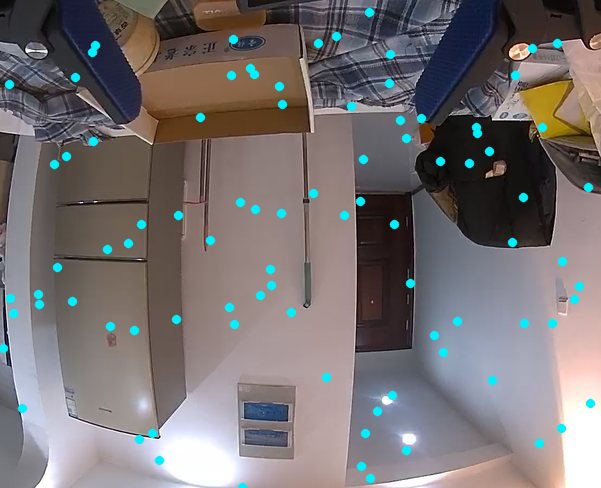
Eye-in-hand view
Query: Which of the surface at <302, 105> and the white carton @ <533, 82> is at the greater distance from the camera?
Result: surface at <302, 105>
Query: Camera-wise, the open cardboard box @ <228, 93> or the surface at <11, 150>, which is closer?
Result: open cardboard box @ <228, 93>
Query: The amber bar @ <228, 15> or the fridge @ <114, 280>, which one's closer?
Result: amber bar
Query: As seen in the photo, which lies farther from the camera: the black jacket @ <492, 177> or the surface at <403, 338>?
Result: surface at <403, 338>
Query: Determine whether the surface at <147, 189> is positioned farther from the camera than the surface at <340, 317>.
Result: No
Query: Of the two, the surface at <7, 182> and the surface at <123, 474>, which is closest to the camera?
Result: surface at <7, 182>
